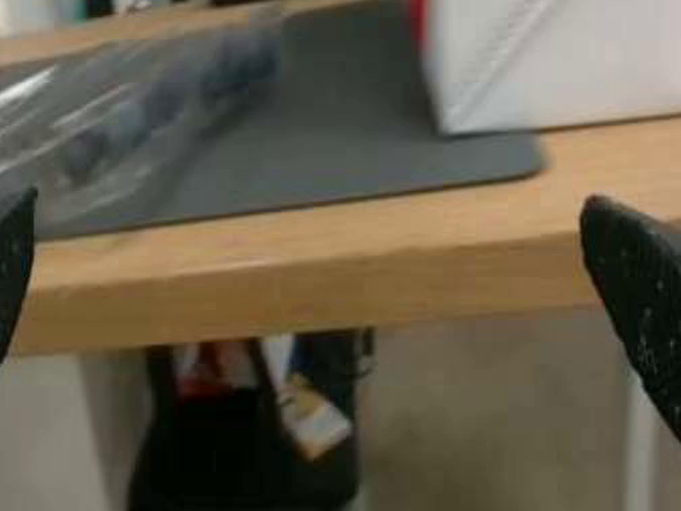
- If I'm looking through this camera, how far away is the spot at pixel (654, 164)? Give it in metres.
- roughly 0.249 meters
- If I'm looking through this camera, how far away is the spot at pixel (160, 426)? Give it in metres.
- roughly 1.343 meters
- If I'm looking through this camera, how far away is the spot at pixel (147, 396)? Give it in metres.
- roughly 1.342 meters
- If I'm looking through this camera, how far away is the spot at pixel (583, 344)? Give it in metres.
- roughly 1.596 meters
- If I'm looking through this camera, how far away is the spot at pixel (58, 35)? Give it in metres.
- roughly 0.783 meters
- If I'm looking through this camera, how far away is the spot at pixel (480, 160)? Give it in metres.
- roughly 0.267 meters
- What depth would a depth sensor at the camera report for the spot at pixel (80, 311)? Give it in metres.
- roughly 0.233 meters
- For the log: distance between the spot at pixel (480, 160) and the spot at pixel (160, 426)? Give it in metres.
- roughly 1.195 meters
